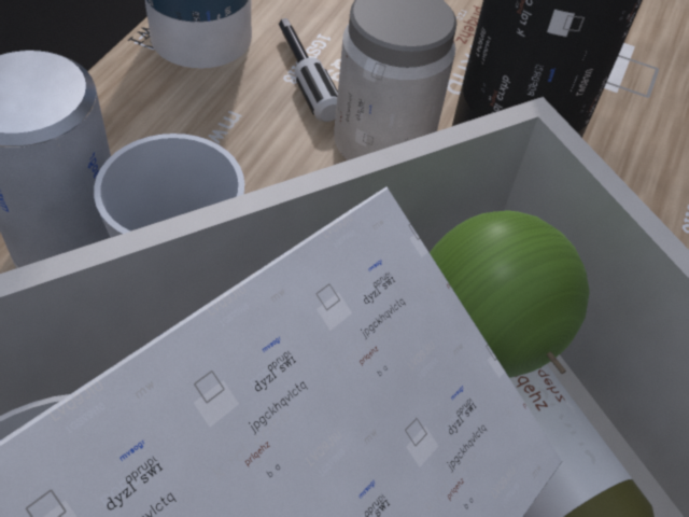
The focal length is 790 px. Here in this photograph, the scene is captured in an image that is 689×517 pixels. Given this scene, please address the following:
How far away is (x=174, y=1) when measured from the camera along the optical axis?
0.531 meters

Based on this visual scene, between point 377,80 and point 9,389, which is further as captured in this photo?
point 377,80

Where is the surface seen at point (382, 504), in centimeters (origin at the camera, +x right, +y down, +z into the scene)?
(1.2, 7.9, 25.1)

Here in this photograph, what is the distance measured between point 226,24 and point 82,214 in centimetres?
21.3

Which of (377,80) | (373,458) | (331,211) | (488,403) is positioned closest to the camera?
(373,458)

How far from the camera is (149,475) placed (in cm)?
21.1

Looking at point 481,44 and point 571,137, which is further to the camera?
point 481,44

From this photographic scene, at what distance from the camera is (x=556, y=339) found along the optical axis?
0.329m

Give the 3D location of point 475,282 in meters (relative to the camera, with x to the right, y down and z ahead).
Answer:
(0.053, 0.010, 0.321)

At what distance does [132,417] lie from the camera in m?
0.213

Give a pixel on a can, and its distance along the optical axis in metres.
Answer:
[48,156], 0.365 metres

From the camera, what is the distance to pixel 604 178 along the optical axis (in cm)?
36.8

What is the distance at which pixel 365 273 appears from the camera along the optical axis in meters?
0.279

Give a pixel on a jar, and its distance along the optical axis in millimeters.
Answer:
(392,73), 453 millimeters

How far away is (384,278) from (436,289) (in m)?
0.025

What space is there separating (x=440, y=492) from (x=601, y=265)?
0.169m

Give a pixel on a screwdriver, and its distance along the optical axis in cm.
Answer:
(311, 78), 54.5 cm

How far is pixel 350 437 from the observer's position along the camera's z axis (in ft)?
0.828

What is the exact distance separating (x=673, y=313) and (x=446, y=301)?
121 millimetres

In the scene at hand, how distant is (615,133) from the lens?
1.860ft
